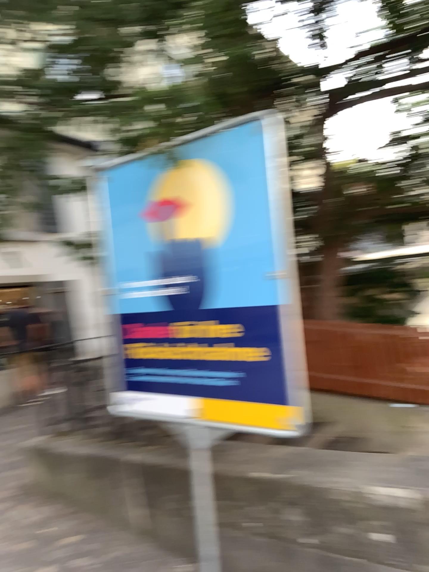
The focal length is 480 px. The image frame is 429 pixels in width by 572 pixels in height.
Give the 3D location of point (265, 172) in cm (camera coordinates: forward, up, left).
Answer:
(185, 43, -20)

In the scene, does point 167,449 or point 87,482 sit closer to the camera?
point 167,449

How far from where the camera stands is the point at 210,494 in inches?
110

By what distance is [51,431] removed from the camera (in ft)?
13.9

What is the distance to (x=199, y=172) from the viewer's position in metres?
2.07

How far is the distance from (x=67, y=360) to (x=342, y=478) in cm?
268

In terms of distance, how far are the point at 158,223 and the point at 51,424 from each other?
277 cm

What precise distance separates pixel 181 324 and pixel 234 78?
1.05 metres

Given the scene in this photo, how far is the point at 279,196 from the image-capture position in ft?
5.95

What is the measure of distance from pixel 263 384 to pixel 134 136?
1404mm

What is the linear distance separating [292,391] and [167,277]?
0.77 meters

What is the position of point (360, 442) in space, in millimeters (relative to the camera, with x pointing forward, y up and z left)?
(2596, -859, -784)

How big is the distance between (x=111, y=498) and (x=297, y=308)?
240 cm

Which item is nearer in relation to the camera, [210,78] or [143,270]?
[210,78]

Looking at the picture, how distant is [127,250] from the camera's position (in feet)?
7.73

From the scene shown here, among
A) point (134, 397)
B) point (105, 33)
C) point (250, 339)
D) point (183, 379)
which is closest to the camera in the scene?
point (250, 339)

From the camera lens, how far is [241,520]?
2639 millimetres

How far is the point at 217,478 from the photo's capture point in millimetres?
2742

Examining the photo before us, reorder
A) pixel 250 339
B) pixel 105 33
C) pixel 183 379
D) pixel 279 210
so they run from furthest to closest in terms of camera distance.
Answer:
pixel 105 33, pixel 183 379, pixel 250 339, pixel 279 210

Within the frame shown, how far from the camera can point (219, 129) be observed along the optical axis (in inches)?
76.5

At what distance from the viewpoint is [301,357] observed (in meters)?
1.88

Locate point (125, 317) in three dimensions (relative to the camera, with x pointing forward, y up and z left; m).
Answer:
(2.40, -0.17, 0.45)

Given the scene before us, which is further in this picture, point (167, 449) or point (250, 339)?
point (167, 449)
